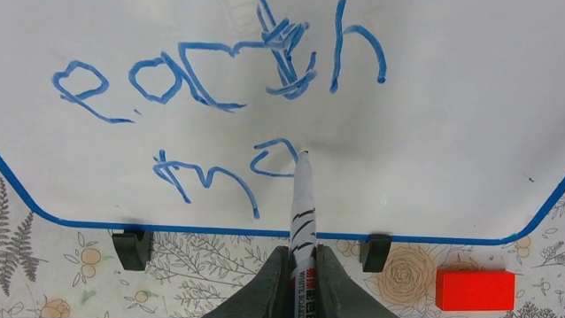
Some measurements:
Checking the red block against the whiteboard, the one with less depth is the whiteboard.
The maximum extent of the red block is roughly 5.4 cm.
To fit around the red block, the fingers should spread 2.6 cm.
